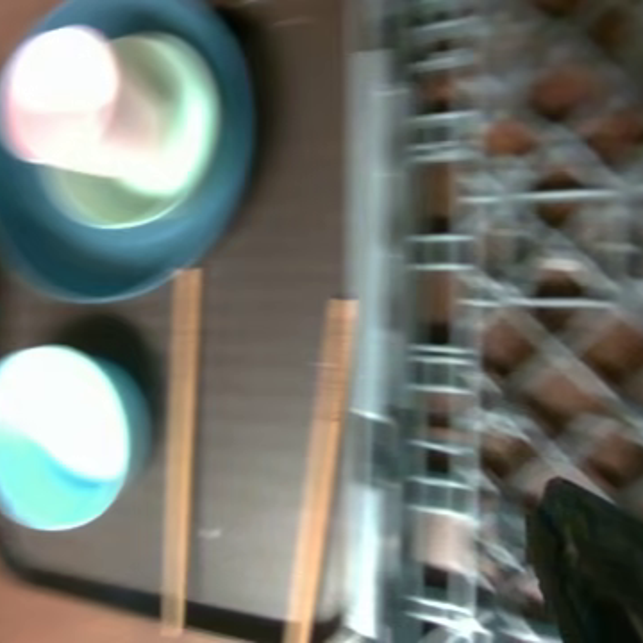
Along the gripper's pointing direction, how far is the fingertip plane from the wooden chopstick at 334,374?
Close to 9.3 in.
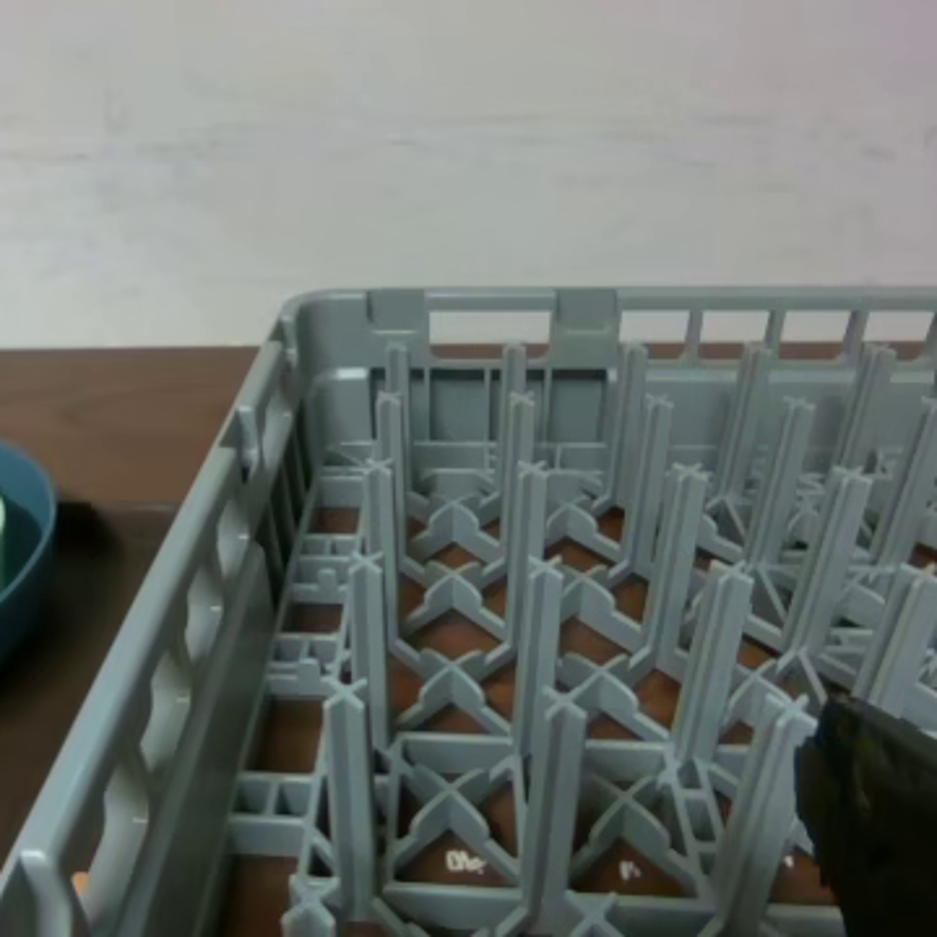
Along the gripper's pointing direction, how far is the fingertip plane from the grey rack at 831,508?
Close to 7.2 in.
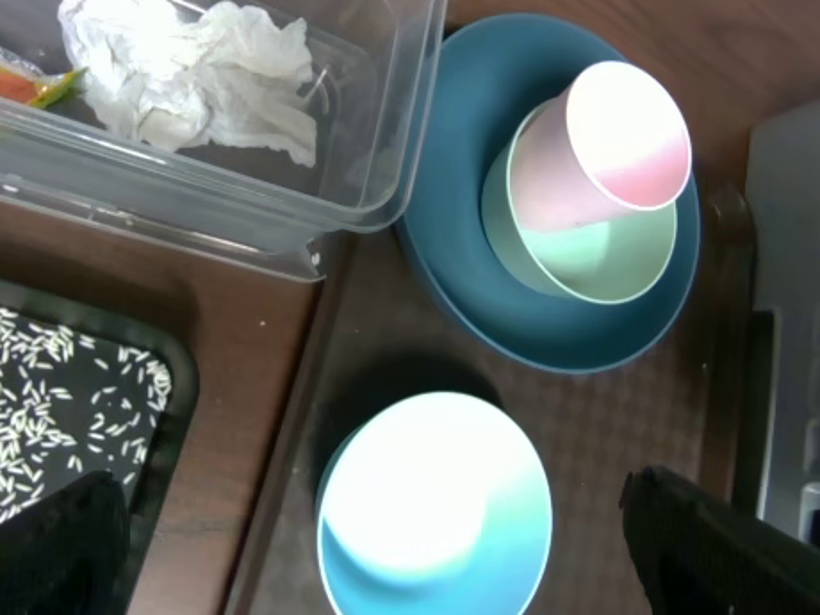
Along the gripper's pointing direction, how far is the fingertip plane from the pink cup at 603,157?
Close to 9.5 in.
